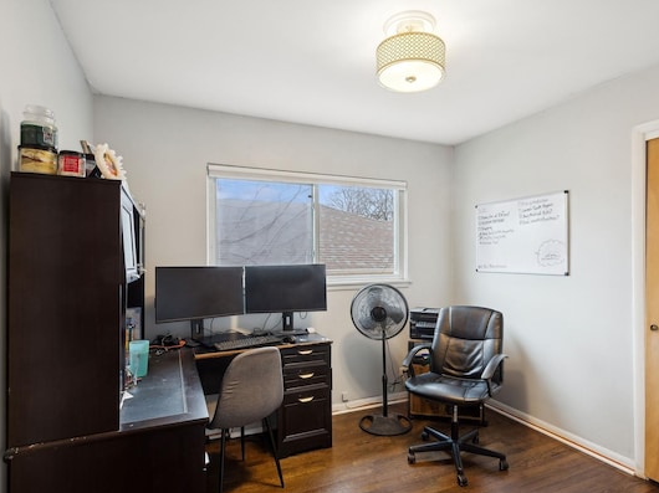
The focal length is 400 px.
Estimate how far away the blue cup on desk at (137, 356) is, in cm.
203.5
